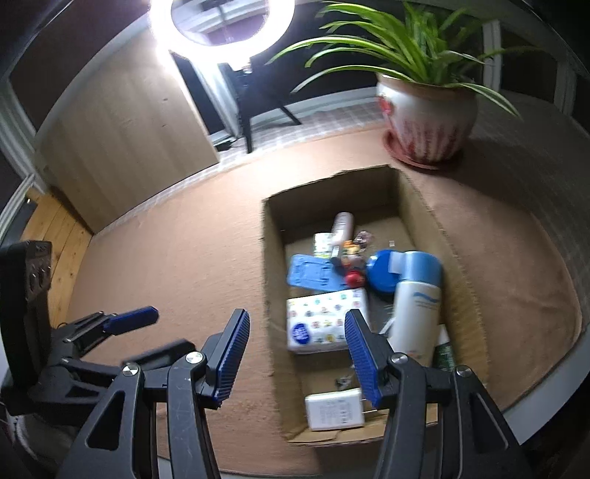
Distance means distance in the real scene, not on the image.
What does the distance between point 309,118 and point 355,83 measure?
192mm

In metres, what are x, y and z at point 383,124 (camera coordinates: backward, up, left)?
(-0.402, 0.281, -0.187)

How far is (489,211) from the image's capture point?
23.4 centimetres

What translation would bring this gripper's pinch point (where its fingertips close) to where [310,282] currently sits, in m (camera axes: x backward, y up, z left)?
(-0.106, 0.009, -0.014)

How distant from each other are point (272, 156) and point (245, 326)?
0.40 metres

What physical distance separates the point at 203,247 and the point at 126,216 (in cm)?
40.0

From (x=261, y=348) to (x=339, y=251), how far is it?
5.38 inches

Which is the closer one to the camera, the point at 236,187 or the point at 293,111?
the point at 236,187

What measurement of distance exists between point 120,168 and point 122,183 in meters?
0.05

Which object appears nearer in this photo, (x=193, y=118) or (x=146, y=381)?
(x=146, y=381)

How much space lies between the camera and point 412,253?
0.19 metres

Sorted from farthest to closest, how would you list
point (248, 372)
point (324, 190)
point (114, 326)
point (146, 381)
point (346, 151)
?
point (346, 151), point (324, 190), point (248, 372), point (114, 326), point (146, 381)

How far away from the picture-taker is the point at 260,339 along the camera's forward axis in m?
0.24

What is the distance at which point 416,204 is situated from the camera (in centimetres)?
21.5

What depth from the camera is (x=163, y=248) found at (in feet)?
1.25

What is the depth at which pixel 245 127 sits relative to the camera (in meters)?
0.44

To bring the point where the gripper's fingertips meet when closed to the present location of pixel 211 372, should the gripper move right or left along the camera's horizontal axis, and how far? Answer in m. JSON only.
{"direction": "left", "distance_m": 0.031}

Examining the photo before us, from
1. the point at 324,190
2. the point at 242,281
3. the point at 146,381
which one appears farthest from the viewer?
the point at 242,281

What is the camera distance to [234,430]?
19.0cm

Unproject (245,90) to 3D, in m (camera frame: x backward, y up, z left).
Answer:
(-0.379, 0.351, 0.108)

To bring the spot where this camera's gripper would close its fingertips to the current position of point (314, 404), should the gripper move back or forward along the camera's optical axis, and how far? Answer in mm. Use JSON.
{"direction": "forward", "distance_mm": 36}

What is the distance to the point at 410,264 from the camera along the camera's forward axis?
0.597ft

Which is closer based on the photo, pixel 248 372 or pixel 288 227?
pixel 248 372

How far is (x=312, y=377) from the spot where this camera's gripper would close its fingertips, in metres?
0.11

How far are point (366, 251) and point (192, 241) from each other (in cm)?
28.4

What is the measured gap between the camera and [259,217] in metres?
0.34

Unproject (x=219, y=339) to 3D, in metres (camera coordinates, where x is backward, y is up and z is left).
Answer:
(-0.089, -0.036, 0.033)
